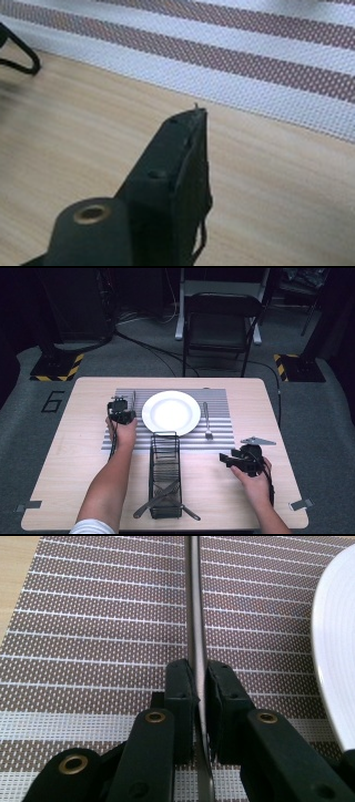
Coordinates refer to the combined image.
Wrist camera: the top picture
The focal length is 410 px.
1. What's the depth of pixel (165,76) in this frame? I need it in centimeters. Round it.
19 centimeters
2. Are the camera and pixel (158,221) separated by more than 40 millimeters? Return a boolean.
true
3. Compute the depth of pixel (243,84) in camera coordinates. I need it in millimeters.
165 millimeters
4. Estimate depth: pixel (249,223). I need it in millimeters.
138 millimeters
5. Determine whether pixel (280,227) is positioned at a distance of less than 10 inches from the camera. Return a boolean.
true
